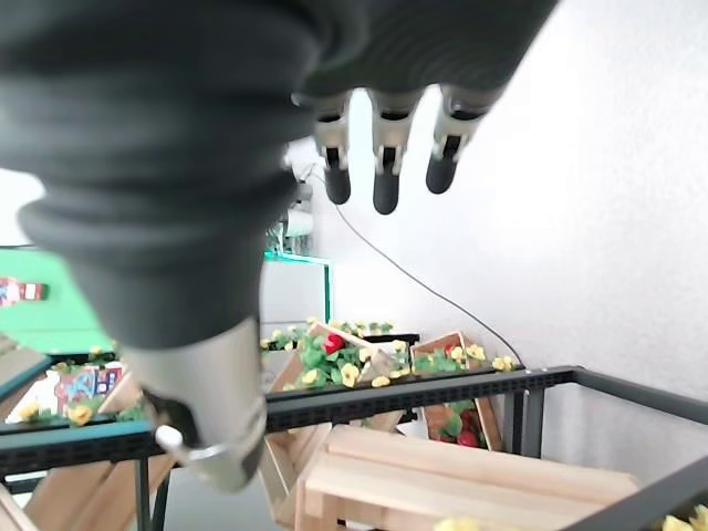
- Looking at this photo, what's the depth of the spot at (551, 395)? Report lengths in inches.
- 33.1 inches, roughly.
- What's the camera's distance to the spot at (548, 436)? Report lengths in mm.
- It's 844 millimetres away.
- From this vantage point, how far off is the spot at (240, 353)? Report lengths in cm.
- Depth: 8.5 centimetres.
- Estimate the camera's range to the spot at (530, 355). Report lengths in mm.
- Roughly 903 millimetres from the viewpoint.
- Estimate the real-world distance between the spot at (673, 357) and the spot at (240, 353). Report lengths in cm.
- About 84.9 centimetres, straight-line.
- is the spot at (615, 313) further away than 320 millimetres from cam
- Yes.
